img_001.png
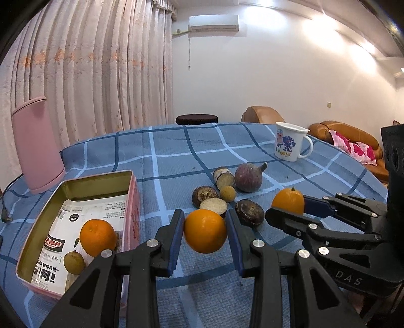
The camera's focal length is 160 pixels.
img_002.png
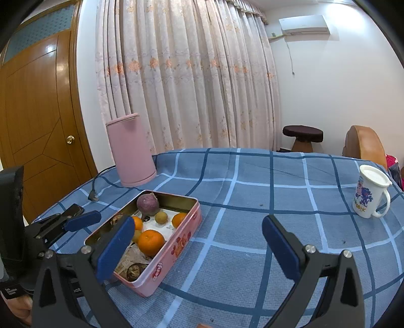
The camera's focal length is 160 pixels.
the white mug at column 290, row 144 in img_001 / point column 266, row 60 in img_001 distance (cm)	245.9
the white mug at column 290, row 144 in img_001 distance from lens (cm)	36.5
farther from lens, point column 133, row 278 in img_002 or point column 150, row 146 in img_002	point column 150, row 146 in img_002
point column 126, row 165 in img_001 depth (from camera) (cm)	34.3
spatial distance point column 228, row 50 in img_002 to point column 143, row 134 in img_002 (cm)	155.2
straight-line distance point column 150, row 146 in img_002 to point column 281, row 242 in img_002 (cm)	115.0
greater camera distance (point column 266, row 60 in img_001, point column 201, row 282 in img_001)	point column 266, row 60 in img_001
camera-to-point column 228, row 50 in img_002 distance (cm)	127.4
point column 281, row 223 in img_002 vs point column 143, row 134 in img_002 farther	point column 143, row 134 in img_002
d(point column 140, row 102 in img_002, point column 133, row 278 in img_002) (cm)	110.3
